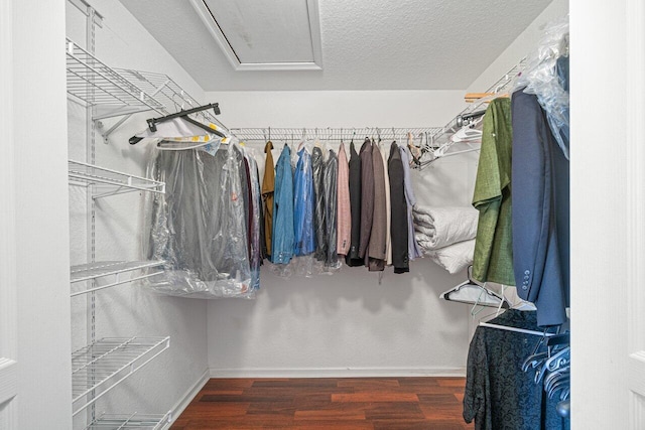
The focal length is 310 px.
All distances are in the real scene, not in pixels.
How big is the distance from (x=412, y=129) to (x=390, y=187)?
76 centimetres

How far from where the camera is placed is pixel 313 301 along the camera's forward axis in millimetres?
2545

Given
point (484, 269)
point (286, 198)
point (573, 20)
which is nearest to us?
point (573, 20)

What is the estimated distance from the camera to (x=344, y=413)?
6.53 feet

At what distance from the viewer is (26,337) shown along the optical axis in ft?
1.85

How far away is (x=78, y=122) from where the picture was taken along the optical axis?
1251mm

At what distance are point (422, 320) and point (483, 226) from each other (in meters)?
1.66

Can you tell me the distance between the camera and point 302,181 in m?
2.07

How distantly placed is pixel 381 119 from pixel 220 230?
62.1 inches

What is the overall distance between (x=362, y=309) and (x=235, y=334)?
105cm

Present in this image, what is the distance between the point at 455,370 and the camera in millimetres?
2473

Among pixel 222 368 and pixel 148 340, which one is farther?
pixel 222 368

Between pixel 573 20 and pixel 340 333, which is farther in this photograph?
pixel 340 333

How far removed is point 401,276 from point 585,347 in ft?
6.27

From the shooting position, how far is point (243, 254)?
5.74ft

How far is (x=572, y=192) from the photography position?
0.69 m

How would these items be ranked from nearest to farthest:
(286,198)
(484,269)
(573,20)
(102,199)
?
(573,20) → (484,269) → (102,199) → (286,198)

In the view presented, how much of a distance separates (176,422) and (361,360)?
1347 millimetres

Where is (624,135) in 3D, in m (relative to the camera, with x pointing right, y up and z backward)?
(0.55, 0.15, -0.57)

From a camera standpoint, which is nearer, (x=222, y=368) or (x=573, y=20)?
(x=573, y=20)

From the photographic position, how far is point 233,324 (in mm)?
2543

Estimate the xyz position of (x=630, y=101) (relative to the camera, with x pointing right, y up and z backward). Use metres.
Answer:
(0.54, 0.20, -0.55)

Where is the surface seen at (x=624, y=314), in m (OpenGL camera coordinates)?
(0.55, -0.18, -0.57)
